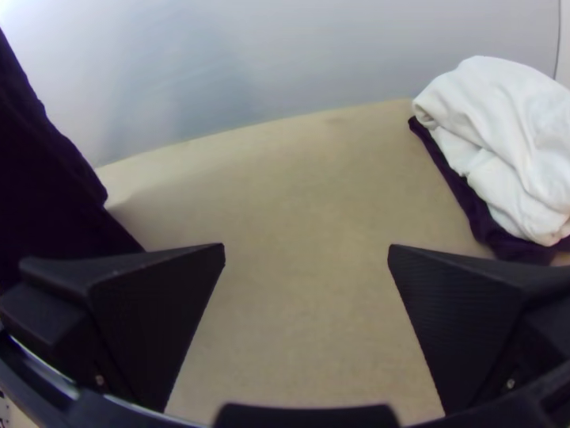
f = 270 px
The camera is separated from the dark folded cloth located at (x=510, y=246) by 17.6 centimetres.
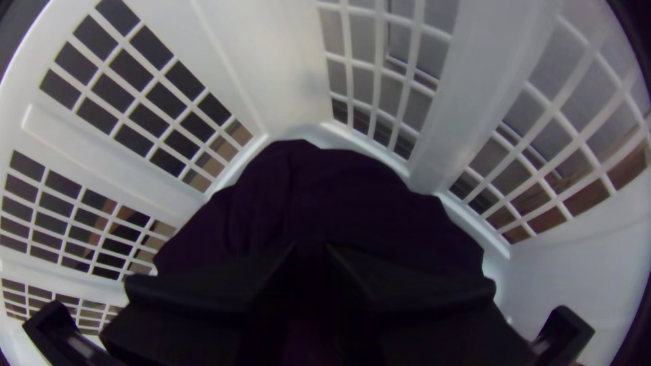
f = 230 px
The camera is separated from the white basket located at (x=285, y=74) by 17.5 centimetres.
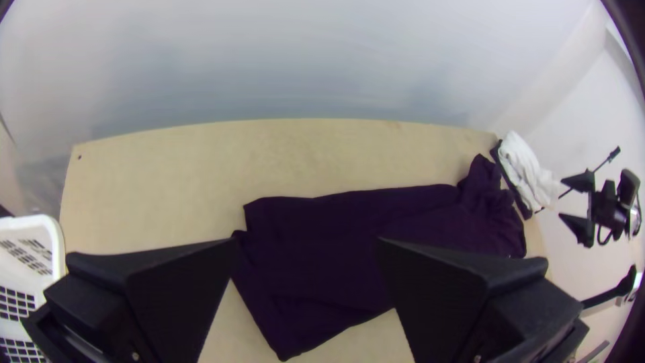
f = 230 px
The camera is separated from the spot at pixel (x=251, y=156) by 31.2 centimetres.
